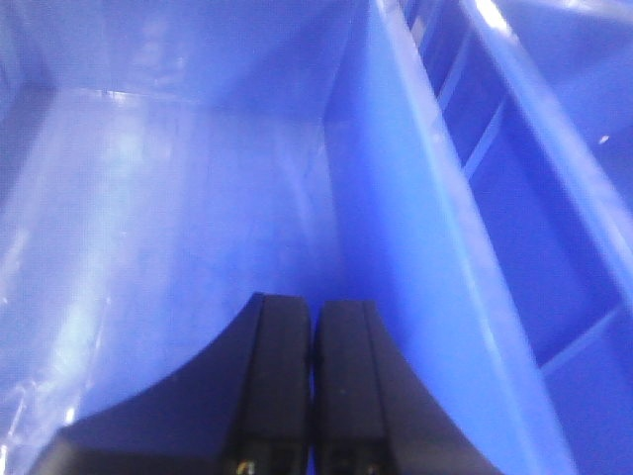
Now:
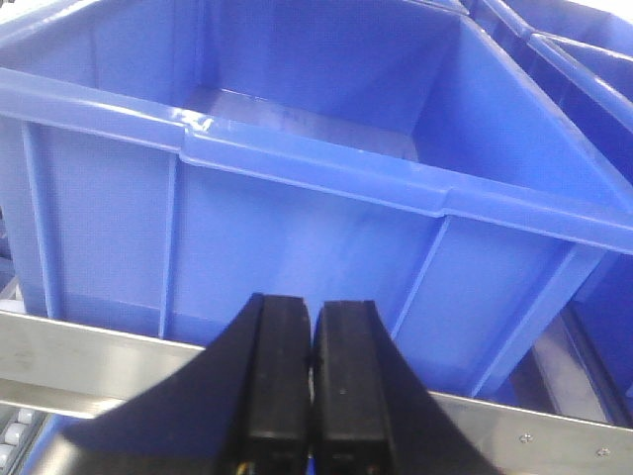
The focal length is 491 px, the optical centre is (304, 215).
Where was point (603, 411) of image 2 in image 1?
out of view
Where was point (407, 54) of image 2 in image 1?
[303, 24]
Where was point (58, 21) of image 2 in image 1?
out of view
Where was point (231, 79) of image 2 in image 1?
[67, 74]
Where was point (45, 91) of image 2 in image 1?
out of view
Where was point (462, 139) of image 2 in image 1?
[373, 182]
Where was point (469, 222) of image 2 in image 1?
out of view
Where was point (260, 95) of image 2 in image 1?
[114, 90]
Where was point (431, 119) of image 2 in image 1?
[341, 115]
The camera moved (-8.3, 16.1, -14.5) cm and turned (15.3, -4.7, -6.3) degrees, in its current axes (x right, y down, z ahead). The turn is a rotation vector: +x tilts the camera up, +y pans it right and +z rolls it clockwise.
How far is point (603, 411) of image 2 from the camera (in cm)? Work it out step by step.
Same point in image 1: out of view, so can't triangulate
Depth ≈ 34.9 cm
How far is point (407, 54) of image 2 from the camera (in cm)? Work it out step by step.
Same point in image 1: (303, 24)
Lens distortion: small
With the camera's turn undone = (303, 24) rotated by (-15.3, 4.7, 6.3) degrees = (355, 166)
Disparity in y = 166 − 54 = 112 px
Pixels from centre = 166 − 215 = -49 px
Depth = (focal length × move down − pixels from centre × move ahead) ÷ disparity = (491 × 16.1 − (-49) × (-14.5)) ÷ 112 = (7905.1 − 710.5) ÷ 112 = 7194.6 ÷ 112 = 64.2 cm
